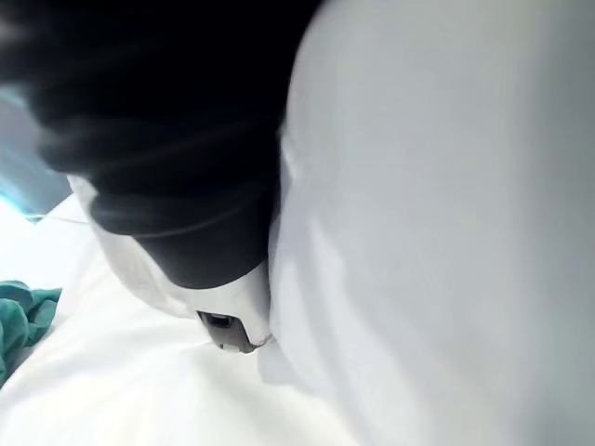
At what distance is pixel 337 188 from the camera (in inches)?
2.31

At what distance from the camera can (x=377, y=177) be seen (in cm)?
5.7

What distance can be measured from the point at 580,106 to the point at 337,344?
6.1 cm

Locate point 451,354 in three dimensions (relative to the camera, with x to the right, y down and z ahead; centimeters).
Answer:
(3.2, 2.4, 5.5)

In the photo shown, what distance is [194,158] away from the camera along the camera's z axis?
5.3 cm

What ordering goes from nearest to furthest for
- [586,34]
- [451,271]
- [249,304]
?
[586,34], [451,271], [249,304]

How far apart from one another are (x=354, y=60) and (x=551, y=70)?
1.12 inches

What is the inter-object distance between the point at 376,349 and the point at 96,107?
0.07 m

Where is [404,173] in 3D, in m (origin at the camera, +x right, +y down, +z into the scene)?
(0.022, -0.011, 0.054)

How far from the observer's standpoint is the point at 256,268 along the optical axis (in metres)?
0.07

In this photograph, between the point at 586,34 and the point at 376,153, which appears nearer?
the point at 586,34

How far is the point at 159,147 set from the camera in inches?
1.98

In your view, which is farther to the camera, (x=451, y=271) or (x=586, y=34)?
(x=451, y=271)

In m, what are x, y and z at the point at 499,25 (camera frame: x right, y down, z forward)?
(0.028, -0.027, 0.037)

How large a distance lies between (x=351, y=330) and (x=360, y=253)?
2.0 cm

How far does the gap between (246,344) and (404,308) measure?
0.05 metres

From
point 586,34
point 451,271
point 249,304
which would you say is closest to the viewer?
point 586,34

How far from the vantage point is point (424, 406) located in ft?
0.20

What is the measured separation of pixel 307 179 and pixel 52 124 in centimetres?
4.7

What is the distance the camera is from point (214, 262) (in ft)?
0.22

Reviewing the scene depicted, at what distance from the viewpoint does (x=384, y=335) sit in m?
0.06

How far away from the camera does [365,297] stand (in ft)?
0.20
